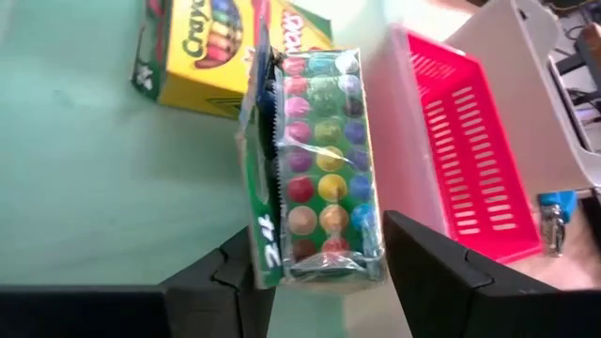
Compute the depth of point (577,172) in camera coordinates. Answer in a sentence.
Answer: It's 9.0in away.
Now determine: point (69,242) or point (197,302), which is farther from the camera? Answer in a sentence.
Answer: The more distant is point (69,242).
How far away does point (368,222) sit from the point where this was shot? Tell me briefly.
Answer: Around 3.1in.
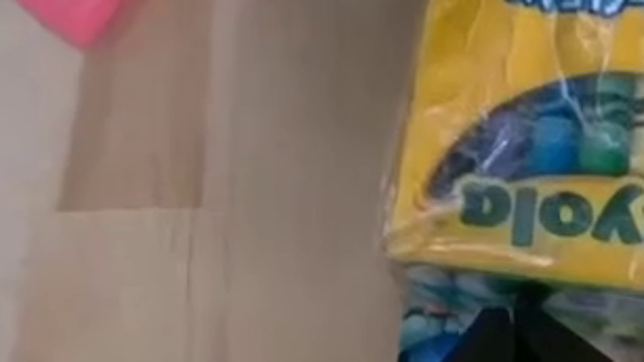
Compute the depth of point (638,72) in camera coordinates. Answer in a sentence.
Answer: It's 3.8in away.
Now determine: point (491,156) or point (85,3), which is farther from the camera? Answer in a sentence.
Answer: The more distant is point (85,3).
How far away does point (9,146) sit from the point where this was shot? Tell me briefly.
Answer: Around 6.2in.
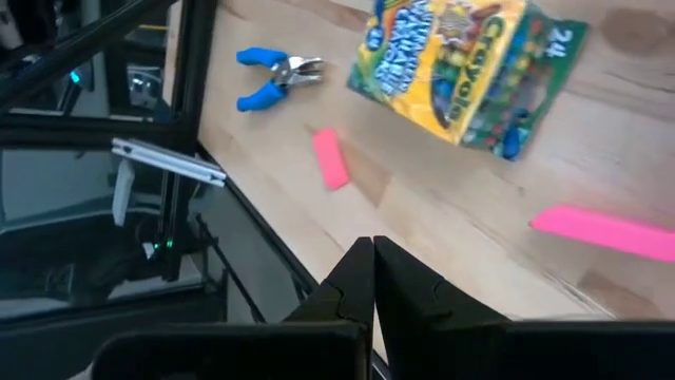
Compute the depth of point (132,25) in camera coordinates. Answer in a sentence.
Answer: It's 15.5in away.
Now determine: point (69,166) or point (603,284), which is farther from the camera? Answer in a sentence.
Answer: The more distant is point (69,166).
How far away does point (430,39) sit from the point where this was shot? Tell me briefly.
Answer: Around 7.1in.
